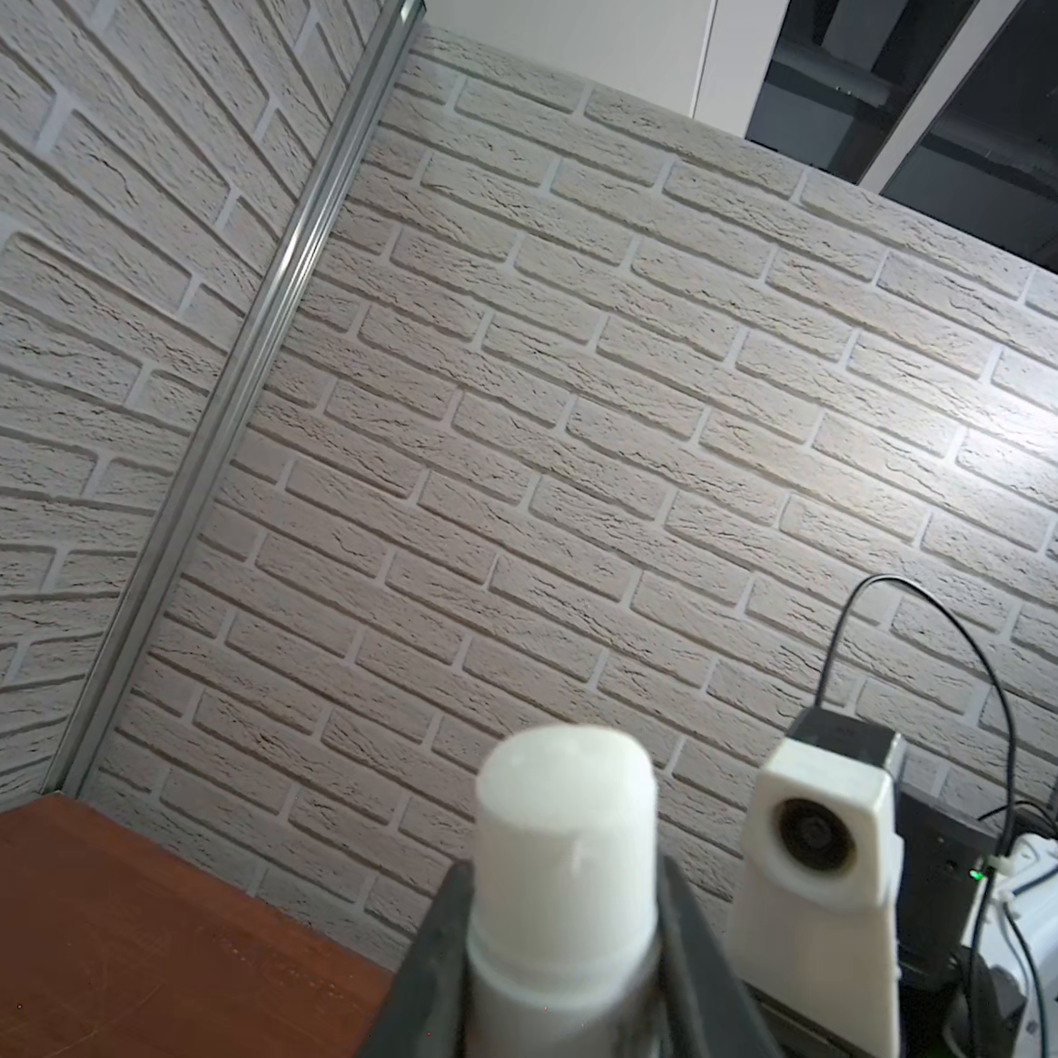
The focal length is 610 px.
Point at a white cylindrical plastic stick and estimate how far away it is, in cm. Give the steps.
Location: (565, 904)
Endpoints: (475, 891), (655, 891)
Size in pixels = 655 - 475 = 180 px
True size ≈ 2.2 cm
Distance = focal length × true size / size in pixels = 610 × 2.2 / 180 = 7.5 cm
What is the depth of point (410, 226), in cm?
72.3
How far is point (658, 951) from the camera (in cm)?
7.6
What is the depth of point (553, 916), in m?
0.07
